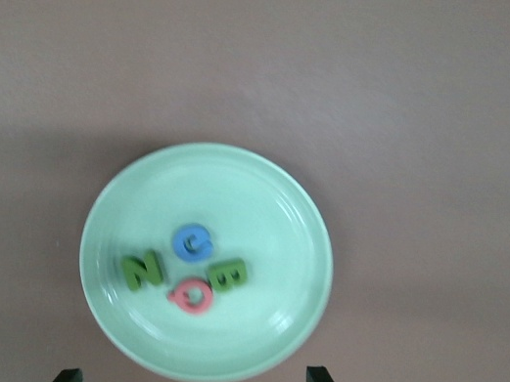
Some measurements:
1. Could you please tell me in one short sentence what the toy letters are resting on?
The toy letters are resting on a plate.
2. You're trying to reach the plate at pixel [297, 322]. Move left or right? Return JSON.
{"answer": "right"}
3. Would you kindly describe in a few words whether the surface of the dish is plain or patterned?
Plain, with a few shiny reflections
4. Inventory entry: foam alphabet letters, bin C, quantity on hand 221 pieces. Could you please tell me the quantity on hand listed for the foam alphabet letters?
221 pieces
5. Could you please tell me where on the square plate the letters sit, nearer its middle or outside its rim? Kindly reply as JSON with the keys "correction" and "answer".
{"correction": "The plate is round, not square.", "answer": "The letters sit inside the rim, nearer the middle."}
